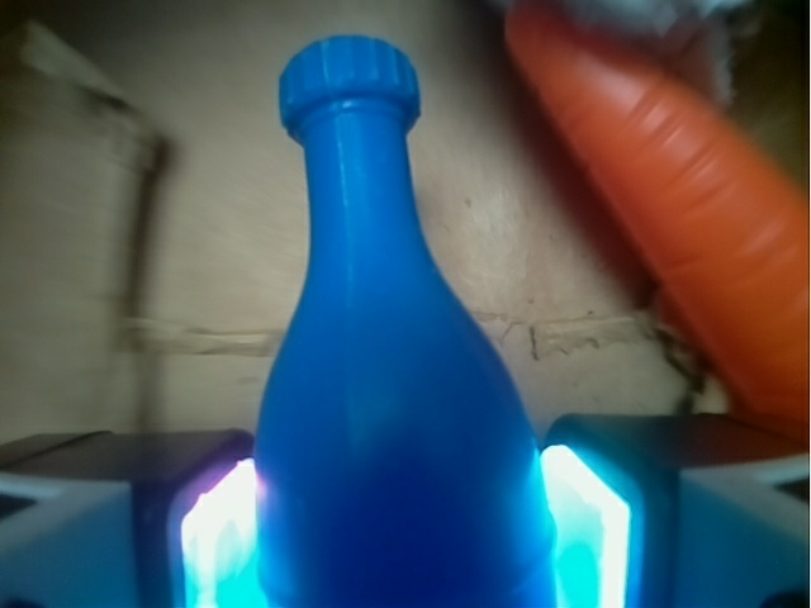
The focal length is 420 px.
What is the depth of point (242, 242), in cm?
8.0
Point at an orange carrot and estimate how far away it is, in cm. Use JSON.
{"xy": [716, 222], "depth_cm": 5.7}
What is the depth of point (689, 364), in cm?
7.6
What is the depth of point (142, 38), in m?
0.080
